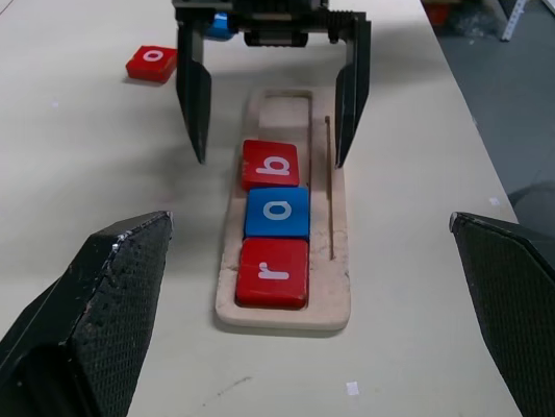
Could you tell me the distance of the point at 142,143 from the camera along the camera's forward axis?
0.831 feet

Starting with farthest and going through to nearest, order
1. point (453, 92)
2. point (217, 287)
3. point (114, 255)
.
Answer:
point (453, 92) → point (217, 287) → point (114, 255)

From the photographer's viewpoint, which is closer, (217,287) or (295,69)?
(217,287)

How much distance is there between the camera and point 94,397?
64 millimetres

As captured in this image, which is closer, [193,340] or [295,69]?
[193,340]

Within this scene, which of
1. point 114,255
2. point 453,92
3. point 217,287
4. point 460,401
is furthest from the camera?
point 453,92

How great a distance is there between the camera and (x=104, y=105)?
0.28 m

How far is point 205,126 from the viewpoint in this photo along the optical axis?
0.22 metres

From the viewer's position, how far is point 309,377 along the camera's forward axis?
16.7cm

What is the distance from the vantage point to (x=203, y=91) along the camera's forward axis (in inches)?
8.32

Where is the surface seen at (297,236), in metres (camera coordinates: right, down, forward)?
(0.009, 0.013, 0.202)

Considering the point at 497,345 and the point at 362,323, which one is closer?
the point at 497,345

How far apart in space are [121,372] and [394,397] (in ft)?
0.41

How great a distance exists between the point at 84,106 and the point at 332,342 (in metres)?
0.22

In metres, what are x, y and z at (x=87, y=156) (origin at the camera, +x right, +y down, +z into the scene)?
(-0.115, -0.031, 0.246)

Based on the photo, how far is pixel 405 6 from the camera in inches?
14.87

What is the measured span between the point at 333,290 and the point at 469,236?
10.0cm

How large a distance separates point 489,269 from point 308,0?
0.15 metres

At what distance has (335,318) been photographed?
180 mm

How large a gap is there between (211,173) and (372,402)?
14.3 cm

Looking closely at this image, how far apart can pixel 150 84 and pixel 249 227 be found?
0.500 ft

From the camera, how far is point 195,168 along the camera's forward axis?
0.24 m

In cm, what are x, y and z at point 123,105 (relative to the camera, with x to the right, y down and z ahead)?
(-10.5, -7.0, 27.6)
